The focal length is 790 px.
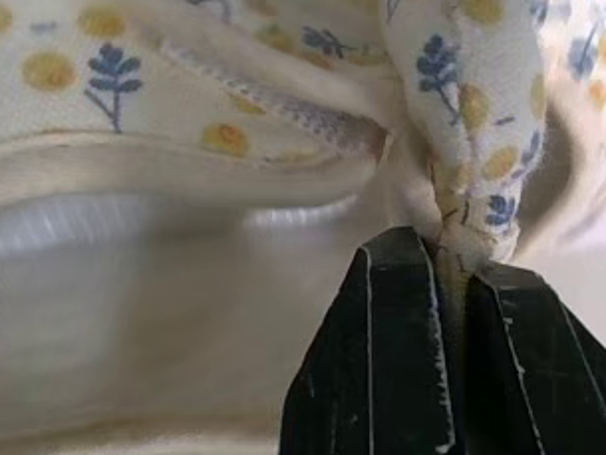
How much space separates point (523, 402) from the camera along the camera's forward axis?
0.221ft

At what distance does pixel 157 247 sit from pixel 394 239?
0.177ft

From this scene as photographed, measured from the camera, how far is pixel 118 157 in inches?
4.81

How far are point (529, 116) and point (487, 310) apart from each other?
0.97 inches

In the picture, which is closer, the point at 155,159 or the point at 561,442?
the point at 561,442

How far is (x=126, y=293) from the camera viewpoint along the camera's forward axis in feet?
0.436

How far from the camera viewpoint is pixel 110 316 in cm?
13.2

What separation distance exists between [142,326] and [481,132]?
7.2cm

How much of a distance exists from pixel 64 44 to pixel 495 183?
0.220 feet

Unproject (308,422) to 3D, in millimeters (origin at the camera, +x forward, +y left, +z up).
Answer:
(68, -1, -17)

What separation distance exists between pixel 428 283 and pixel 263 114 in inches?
2.09

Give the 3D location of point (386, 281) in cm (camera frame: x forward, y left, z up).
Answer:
(8.3, -0.9, -0.6)

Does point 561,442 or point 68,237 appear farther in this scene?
point 68,237

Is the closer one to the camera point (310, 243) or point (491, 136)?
point (491, 136)

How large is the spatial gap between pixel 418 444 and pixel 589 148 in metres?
0.084

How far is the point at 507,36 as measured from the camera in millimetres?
87

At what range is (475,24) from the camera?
0.086m

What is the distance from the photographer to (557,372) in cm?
7.0

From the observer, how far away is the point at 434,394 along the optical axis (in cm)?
6.7

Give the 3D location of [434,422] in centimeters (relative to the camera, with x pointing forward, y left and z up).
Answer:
(6.5, -1.1, -1.6)

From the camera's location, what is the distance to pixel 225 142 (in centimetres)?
12.7
